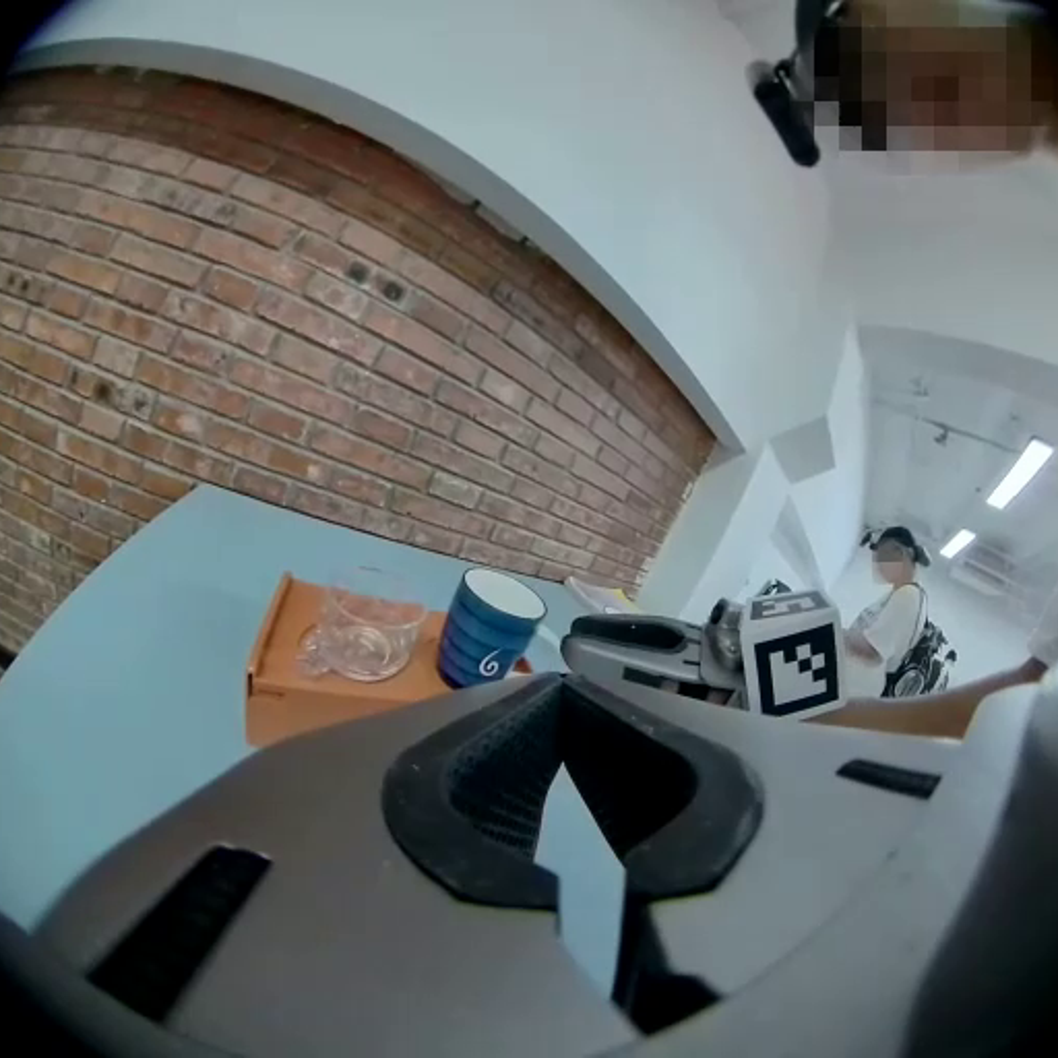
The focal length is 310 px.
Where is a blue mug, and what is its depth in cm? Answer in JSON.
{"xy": [494, 614], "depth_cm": 21.6}
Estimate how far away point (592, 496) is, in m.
0.834
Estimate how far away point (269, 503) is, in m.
0.450
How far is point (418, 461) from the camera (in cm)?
57.3
